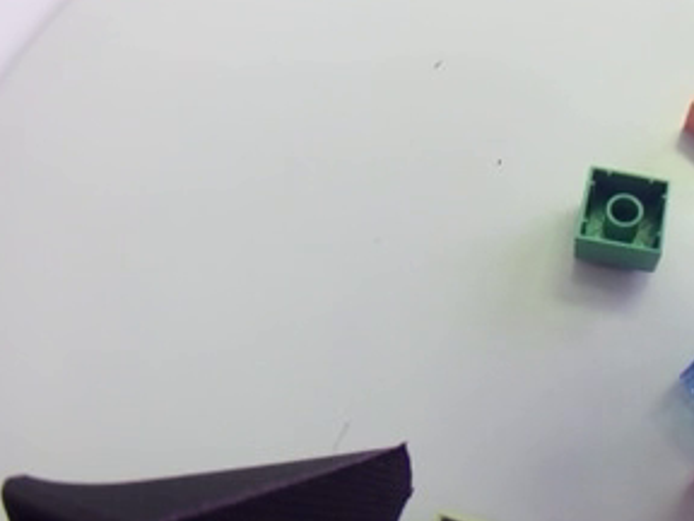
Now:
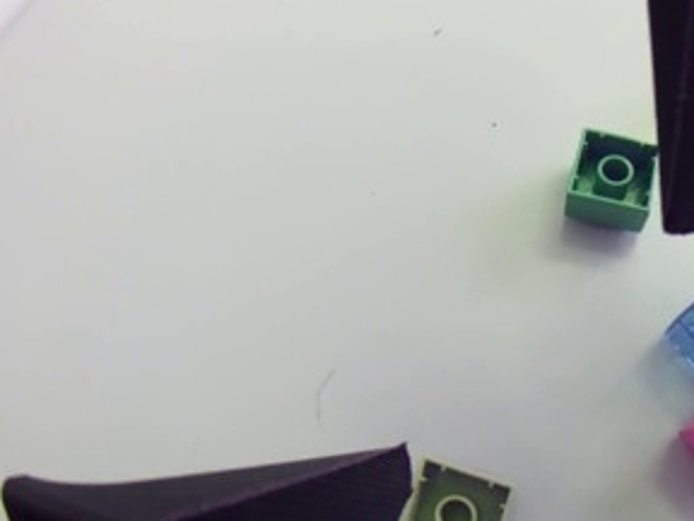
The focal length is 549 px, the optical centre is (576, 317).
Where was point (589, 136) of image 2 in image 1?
[596, 174]
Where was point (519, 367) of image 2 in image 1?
[532, 416]
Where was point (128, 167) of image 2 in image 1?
[135, 215]
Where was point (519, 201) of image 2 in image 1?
[527, 243]
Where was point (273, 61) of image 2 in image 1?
[273, 101]
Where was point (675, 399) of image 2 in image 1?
[692, 444]
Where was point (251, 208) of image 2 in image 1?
[258, 257]
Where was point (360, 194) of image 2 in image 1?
[365, 240]
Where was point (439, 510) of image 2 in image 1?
out of view
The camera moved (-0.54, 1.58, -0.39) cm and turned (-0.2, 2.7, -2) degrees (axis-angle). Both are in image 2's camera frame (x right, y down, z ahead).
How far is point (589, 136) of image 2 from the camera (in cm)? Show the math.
In image 1: (596, 174)
Lens distortion: too large to triangulate
Depth by eye: about 20.5 cm
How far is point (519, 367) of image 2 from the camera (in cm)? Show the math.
In image 1: (532, 416)
Lens distortion: small
With the camera's turn undone = (532, 416) rotated by (0.2, -2.7, 2) degrees = (502, 412)
Shift in y = 412 - 367 = 45 px
Pixels from centre = 412 - 317 = 95 px
Depth = (focal length * move down - pixels from centre * move ahead) / shift = (549 * 1.58 - 95 * (-0.39)) / 45 = (867.42 - (-37.05)) / 45 = 904.47 / 45 = 20.1 cm
